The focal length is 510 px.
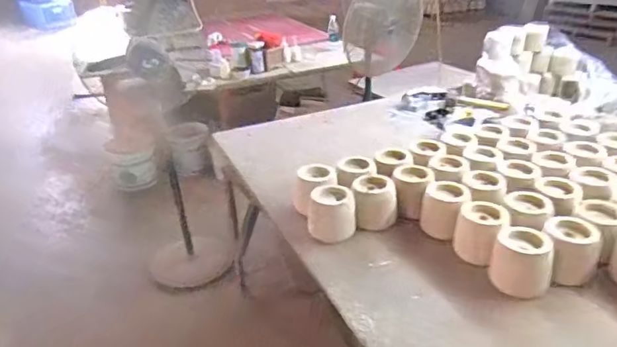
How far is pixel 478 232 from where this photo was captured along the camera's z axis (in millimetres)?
1266

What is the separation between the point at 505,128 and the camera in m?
1.665

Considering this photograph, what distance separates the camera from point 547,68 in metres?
2.300

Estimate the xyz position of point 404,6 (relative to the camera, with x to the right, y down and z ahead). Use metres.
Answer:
(0.410, -0.712, 2.154)

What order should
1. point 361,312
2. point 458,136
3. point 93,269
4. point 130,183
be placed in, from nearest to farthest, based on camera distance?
1. point 361,312
2. point 458,136
3. point 93,269
4. point 130,183

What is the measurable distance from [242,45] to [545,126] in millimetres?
1456

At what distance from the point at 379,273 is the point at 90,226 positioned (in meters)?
1.814

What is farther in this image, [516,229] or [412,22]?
[412,22]

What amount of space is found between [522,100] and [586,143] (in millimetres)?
850

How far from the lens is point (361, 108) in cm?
208.6

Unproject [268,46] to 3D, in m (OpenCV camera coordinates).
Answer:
(-0.201, -0.641, 2.544)

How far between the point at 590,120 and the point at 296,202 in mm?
1457

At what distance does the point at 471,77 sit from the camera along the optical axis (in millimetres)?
2417

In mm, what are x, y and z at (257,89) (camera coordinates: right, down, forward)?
(-286, -466, 2815)

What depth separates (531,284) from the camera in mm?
1133

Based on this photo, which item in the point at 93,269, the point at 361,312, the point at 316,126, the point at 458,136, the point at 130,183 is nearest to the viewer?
the point at 361,312

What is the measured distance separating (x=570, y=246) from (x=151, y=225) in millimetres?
2156

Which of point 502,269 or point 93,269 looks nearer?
point 502,269

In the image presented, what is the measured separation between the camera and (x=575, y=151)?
4.868 ft

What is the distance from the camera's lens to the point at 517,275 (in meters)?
1.149

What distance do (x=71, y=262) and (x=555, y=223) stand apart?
2.067m

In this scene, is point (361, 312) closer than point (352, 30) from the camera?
Yes

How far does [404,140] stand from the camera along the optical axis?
6.202 feet
